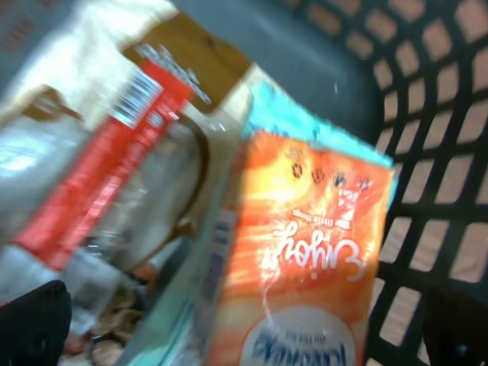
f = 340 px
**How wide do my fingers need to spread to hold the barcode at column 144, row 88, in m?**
0.016 m

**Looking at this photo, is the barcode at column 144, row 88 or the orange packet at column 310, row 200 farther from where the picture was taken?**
The barcode

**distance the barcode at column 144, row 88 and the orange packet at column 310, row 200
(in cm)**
14.0 cm

